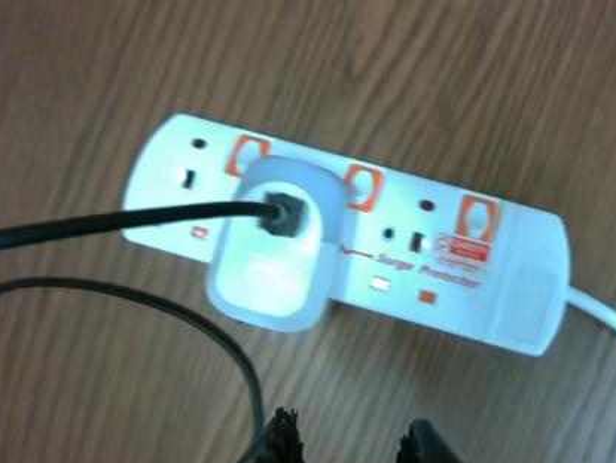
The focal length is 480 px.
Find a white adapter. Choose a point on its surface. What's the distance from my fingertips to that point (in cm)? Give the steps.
Where the fingertips would meet: at (362, 443), depth ≈ 9.5 cm
White adapter: at (270, 277), depth ≈ 18.9 cm
Forward = object depth - fingertip depth = 18.9 - 9.5 = 9.4 cm
Right of the fingertips ≈ -3.6 cm
Down from the fingertips ≈ -3.0 cm
Distance = sqrt(forward^2 + right^2 + down^2) = sqrt(9.4^2 + (-3.6)^2 + (-3.0)^2) = 10.5 cm
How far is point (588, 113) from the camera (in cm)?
23.8
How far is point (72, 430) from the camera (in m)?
0.251
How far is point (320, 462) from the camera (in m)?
0.246
